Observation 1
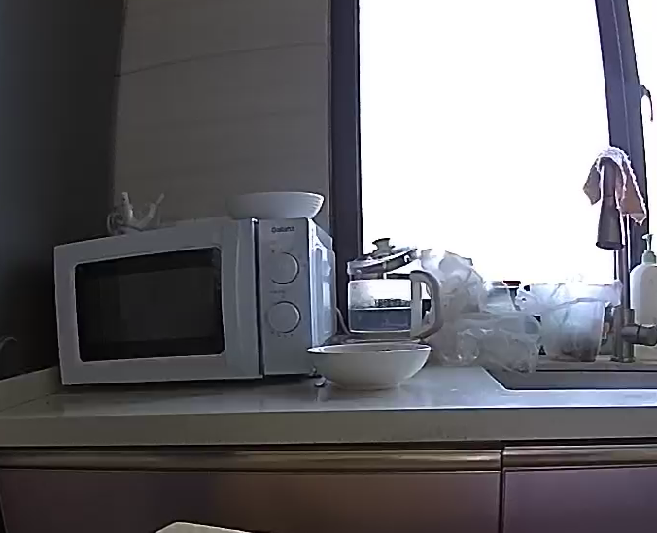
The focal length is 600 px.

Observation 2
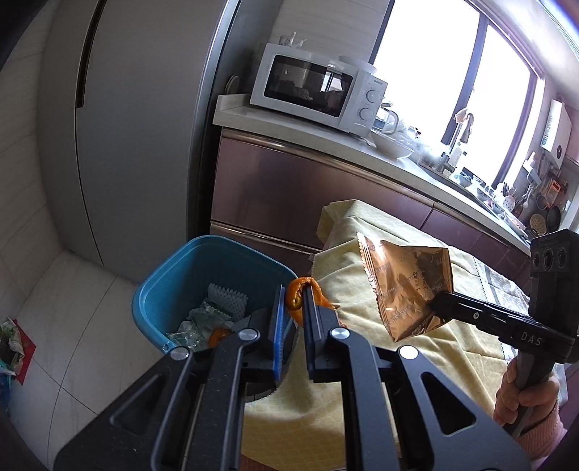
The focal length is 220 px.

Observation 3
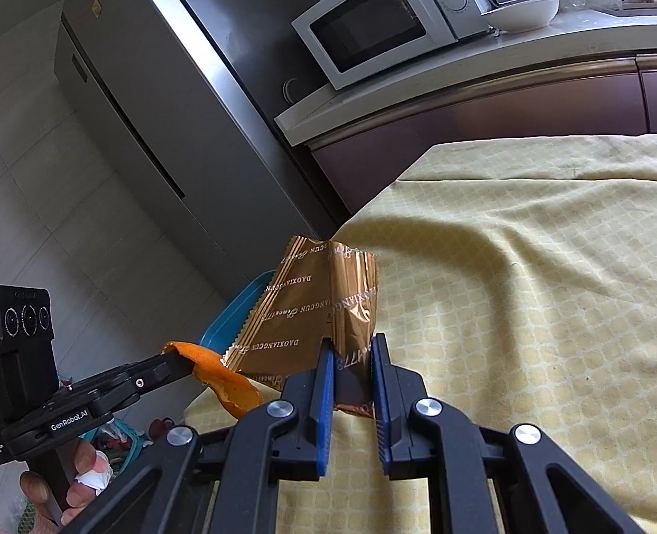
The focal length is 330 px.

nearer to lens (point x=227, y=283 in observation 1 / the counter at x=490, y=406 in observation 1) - The counter at x=490, y=406 in observation 1.
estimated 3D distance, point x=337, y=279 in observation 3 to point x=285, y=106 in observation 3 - 78 cm.
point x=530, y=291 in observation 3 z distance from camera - 17 cm.
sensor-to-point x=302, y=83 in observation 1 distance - 134 cm.
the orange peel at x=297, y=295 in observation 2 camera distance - 11 cm.
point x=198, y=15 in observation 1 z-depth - 137 cm.
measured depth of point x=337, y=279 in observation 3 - 12 cm.
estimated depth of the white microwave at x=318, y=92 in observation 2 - 66 cm.
